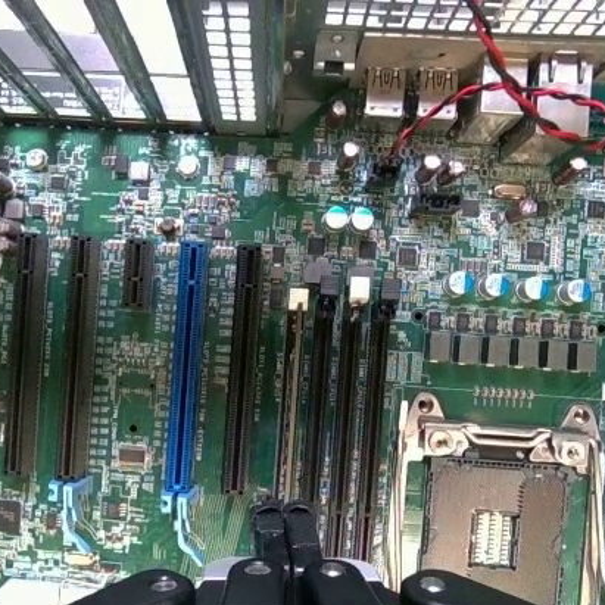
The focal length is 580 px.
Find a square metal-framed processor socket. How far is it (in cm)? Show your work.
Location: (496, 517)
Endpoints: (391, 499), (602, 514)
Size in the image = √((602 − 391)² + (514 − 499)²) = 212 px
True size ≈ 7.5 cm
Distance = focal length × true size / size in the image = 580 × 7.5 / 212 = 20.5 cm
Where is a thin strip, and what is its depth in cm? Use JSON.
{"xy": [292, 399], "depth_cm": 21.3}
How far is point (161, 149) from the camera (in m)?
0.219
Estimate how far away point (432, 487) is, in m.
0.211
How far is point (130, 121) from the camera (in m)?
0.214
